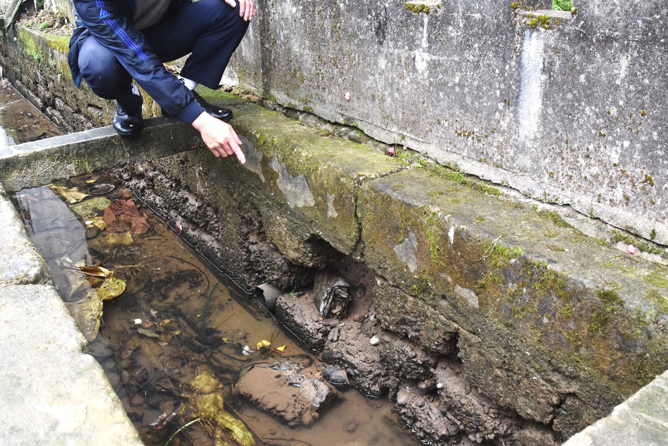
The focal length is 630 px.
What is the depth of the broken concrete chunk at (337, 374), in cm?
297.5
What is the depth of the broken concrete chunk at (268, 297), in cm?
349.0
